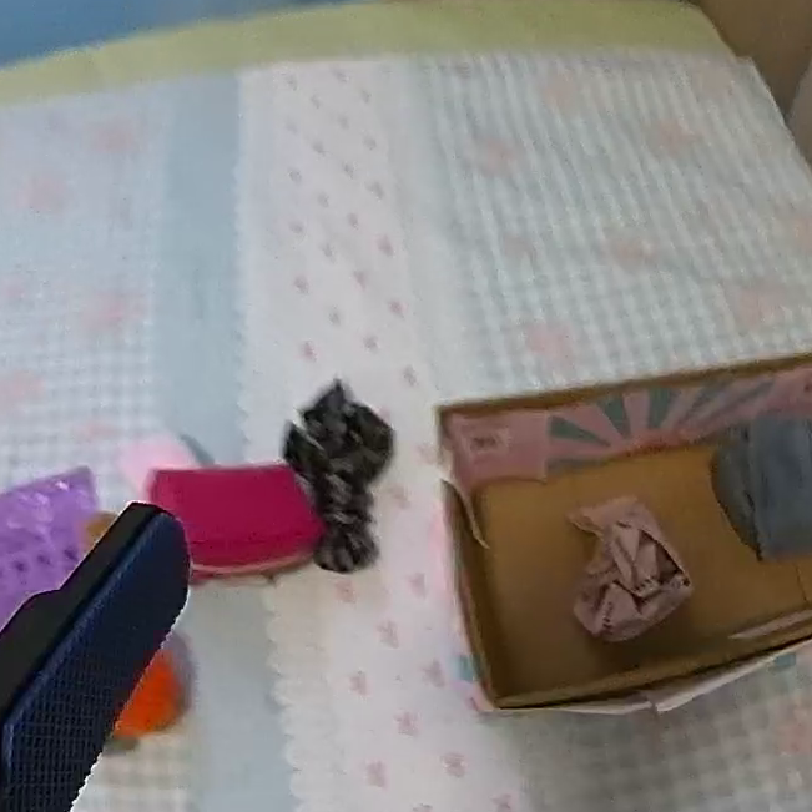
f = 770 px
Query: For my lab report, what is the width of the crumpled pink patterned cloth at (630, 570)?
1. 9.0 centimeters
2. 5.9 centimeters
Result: 2
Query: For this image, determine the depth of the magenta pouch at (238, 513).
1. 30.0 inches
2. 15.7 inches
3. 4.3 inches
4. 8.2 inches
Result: 2
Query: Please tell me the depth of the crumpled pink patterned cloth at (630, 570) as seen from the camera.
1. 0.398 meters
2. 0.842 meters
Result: 1
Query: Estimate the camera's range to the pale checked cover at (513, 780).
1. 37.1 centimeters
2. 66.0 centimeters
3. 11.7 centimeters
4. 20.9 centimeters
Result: 1
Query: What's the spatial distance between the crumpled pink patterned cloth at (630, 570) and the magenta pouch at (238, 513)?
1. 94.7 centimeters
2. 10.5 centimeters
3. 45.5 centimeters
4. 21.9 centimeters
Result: 4
